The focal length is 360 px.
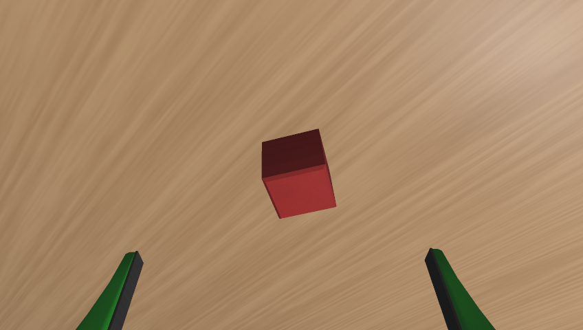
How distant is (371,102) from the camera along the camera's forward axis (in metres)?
0.158

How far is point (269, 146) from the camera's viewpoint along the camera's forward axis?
164 millimetres

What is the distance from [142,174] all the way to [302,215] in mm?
89

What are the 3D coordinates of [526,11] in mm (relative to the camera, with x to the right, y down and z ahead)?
(89, -58, 135)

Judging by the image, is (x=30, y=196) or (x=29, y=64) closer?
(x=29, y=64)

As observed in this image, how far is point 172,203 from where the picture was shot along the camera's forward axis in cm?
19.4

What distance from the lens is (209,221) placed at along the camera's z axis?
20.6 cm

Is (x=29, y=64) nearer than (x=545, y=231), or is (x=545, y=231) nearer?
(x=29, y=64)

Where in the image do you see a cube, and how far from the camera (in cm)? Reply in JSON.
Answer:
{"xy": [297, 174], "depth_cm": 14.7}

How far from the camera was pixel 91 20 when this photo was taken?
0.128 metres

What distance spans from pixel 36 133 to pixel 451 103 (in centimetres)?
18.6

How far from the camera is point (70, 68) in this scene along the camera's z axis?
140 millimetres

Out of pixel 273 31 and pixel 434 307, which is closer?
pixel 273 31

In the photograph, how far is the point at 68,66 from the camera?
0.139 meters

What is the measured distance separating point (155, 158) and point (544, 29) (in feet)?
0.576

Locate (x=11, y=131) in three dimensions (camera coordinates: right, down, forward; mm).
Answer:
(-124, -15, 158)

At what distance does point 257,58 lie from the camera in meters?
0.142

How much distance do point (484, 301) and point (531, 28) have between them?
9.16 inches
